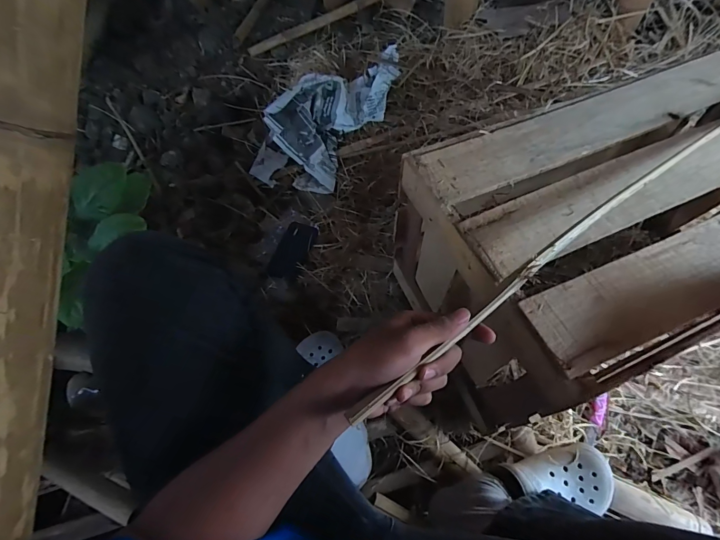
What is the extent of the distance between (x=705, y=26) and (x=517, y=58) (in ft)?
1.655

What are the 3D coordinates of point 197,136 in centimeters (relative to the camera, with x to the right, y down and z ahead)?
(-50.0, -41.0, 115.6)

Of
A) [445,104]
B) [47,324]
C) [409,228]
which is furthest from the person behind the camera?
[445,104]

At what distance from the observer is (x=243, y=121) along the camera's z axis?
121.2 cm

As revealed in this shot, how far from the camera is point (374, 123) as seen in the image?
1096 mm

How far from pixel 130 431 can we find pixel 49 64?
0.348m

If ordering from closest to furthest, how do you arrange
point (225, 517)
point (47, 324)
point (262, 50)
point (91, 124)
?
point (47, 324) → point (225, 517) → point (91, 124) → point (262, 50)

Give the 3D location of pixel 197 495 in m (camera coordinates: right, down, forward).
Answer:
(-0.144, 0.200, 0.326)

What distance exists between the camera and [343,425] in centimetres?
33.8

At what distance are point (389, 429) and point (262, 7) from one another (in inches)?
60.20

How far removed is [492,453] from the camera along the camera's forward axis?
67.2 cm

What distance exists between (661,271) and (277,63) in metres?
1.355

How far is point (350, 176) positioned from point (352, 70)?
389 millimetres

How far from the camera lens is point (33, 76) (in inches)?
8.16

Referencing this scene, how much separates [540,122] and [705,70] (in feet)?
1.041

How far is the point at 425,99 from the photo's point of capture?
1111mm

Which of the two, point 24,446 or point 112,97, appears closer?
point 24,446

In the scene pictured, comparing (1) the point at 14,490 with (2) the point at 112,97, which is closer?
(1) the point at 14,490

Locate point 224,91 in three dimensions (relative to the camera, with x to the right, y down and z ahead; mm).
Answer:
(-461, -607, 1289)

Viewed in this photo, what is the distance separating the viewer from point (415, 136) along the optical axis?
1050mm

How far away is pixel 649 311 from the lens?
16.06 inches

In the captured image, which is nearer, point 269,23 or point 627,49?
point 627,49

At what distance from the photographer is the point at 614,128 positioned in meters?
0.540
